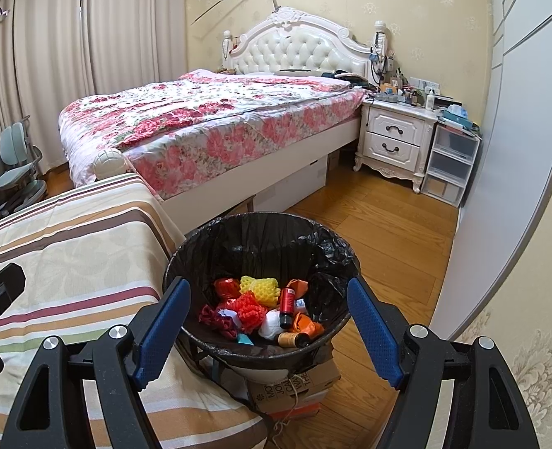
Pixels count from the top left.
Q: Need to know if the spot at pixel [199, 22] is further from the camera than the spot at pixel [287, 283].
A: yes
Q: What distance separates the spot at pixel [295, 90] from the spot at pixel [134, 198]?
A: ~1.19 m
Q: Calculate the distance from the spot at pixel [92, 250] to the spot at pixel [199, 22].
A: ~3.54 m
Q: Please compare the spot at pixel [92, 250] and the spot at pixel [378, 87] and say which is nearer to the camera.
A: the spot at pixel [92, 250]
